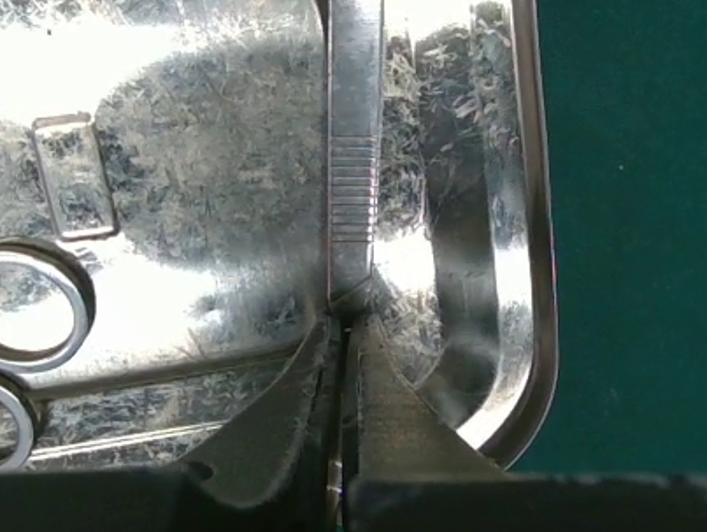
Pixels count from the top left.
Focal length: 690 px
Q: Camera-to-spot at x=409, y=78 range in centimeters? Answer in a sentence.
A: Looking through the camera, the spot at x=409, y=78 is about 13.4 cm away.
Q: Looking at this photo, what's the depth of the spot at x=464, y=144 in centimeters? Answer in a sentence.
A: The z-distance from the camera to the spot at x=464, y=144 is 13.8 cm.
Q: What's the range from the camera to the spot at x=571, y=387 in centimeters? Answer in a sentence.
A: Seen from the camera, the spot at x=571, y=387 lies at a depth of 16.0 cm.
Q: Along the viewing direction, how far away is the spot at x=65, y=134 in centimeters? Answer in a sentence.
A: The depth at the spot at x=65, y=134 is 13.5 cm.
